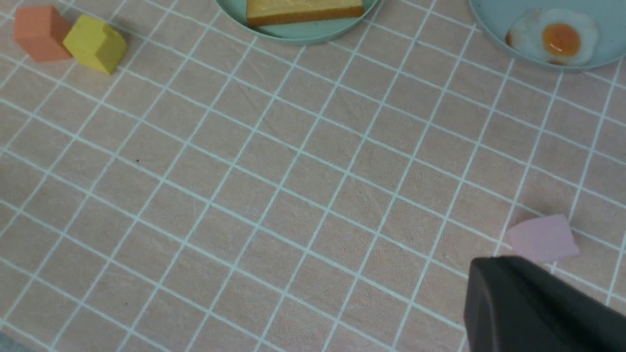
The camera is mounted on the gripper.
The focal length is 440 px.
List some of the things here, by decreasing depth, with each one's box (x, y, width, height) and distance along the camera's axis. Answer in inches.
- green plate: [217, 0, 161, 45]; 17.9 in
- fried egg: [506, 9, 94, 57]; 17.4 in
- orange block: [13, 6, 59, 56]; 16.0 in
- yellow block: [63, 15, 64, 59]; 16.0 in
- pink block: [506, 214, 74, 49]; 13.7 in

